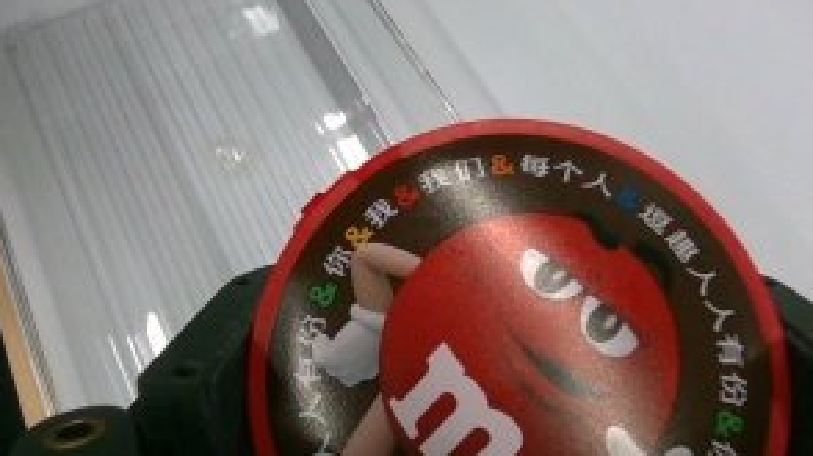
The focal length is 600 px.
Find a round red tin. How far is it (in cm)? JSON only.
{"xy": [512, 357], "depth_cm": 7.5}
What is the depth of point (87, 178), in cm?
28.3
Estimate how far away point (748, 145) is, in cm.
31.0
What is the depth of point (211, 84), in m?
0.307
